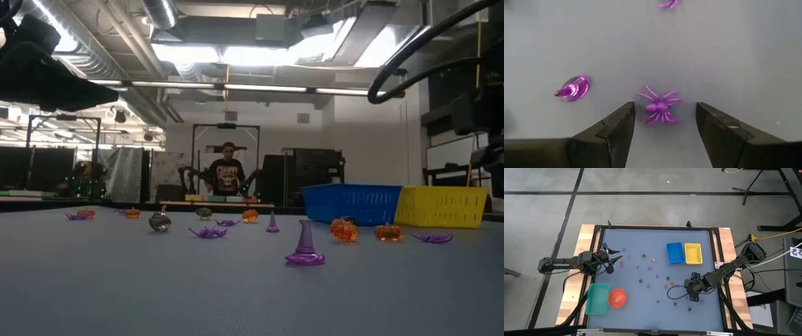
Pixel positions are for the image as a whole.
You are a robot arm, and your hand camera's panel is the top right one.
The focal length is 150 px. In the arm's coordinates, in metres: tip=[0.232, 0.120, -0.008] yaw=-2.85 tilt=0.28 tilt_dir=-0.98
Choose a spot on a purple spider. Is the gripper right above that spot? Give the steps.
Purple spider: pixel (658, 107)
Where the gripper would land: (666, 109)
Error right in the picture: about -0.005 m
Error up in the picture: about 0.003 m
Picture right, in the arm's axes = (cos(yaw), sin(yaw)) = (cos(-2.85), sin(-2.85)) = (-0.958, -0.287)
Picture up, in the arm's axes = (-sin(yaw), cos(yaw)) = (0.287, -0.958)
Move = error right * picture right + error up * picture up = -0.005 * (-0.958, -0.287) + 0.003 * (0.287, -0.958) = (0.006, -0.001) m
Goal = tip + move = (0.232, 0.120) + (0.006, -0.001) = (0.238, 0.119) m
Distance to move = sqrt(0.006^2 + (-0.001)^2) = 0.006 m
Lined up (within 0.02 m)? 0.006 < 0.02, so yes
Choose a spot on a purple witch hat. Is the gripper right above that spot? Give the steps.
Purple witch hat: pixel (572, 88)
Where the gripper would land: (666, 109)
Error right in the picture: about -0.063 m
Error up in the picture: about 0.016 m
Picture right, in the arm's axes = (cos(yaw), sin(yaw)) = (cos(-2.85), sin(-2.85)) = (-0.958, -0.287)
Picture up, in the arm's axes = (-sin(yaw), cos(yaw)) = (0.287, -0.958)
Move = error right * picture right + error up * picture up = -0.063 * (-0.958, -0.287) + 0.016 * (0.287, -0.958) = (0.065, 0.003) m
Goal = tip + move = (0.232, 0.120) + (0.065, 0.003) = (0.297, 0.123) m
Distance to move = sqrt(0.065^2 + 0.003^2) = 0.065 m
Lined up (within 0.02 m)? 0.065 >= 0.02, so no
